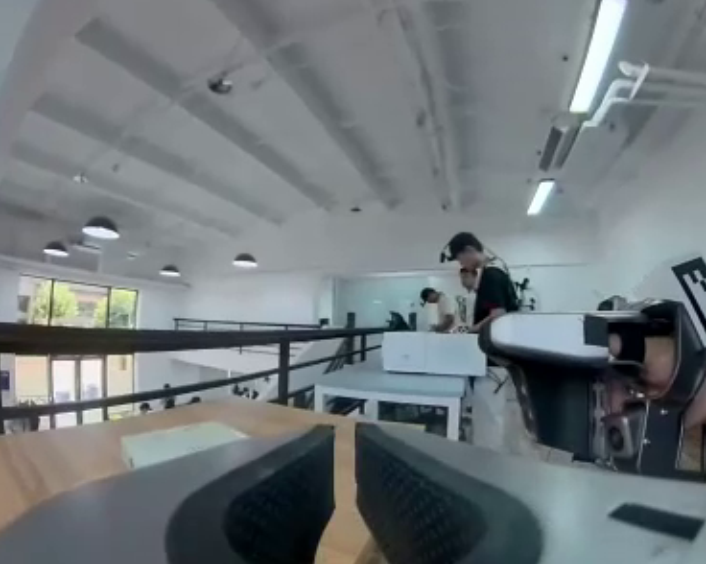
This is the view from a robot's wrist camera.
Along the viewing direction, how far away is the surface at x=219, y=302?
About 772.1 cm.
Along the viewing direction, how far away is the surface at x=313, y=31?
About 215.7 cm.
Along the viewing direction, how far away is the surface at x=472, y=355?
About 170.0 cm.
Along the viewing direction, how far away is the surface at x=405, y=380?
About 168.5 cm.
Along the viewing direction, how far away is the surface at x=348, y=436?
About 78.6 cm.
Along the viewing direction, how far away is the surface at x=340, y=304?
About 705.8 cm.
